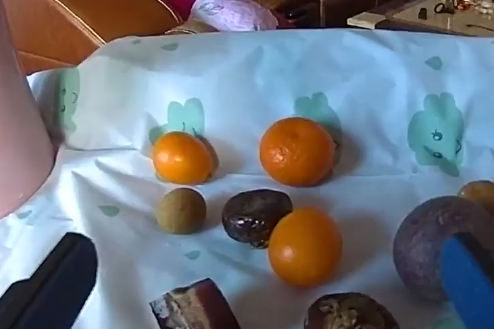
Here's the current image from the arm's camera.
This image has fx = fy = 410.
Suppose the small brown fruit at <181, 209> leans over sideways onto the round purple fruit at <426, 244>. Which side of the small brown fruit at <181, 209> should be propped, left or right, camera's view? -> Right
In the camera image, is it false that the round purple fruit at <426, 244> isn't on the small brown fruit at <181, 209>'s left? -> No
